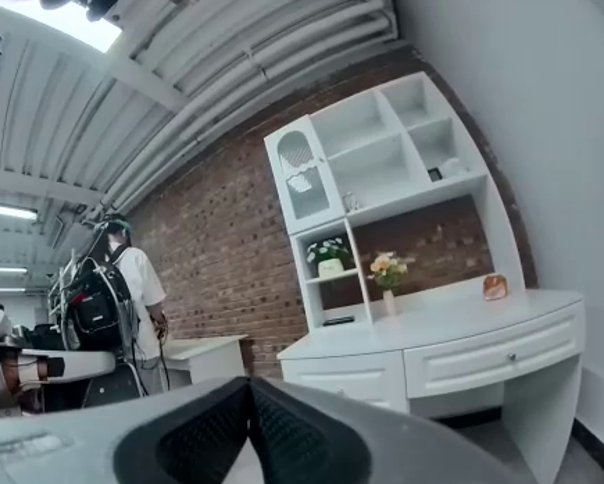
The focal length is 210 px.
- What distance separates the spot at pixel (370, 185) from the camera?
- ~1.25 metres
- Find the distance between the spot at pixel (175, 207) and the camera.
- ~1.91 metres
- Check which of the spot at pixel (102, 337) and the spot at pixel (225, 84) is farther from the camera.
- The spot at pixel (225, 84)
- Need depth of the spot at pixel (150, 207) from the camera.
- ~2.08 metres
